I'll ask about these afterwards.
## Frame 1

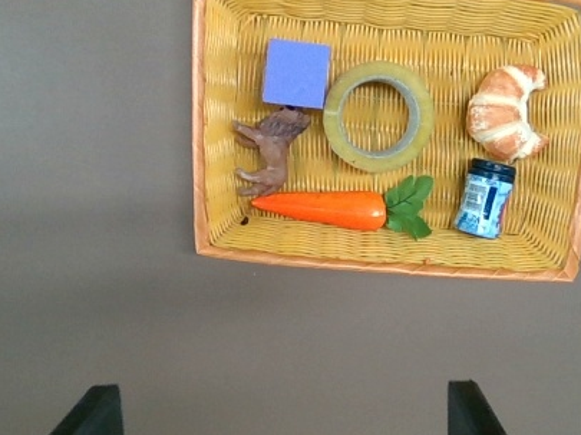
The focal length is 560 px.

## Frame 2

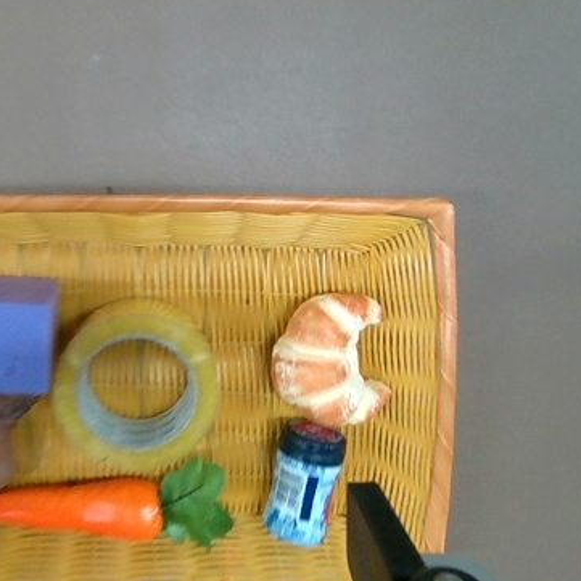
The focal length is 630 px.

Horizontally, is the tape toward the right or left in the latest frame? Left
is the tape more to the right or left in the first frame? Right
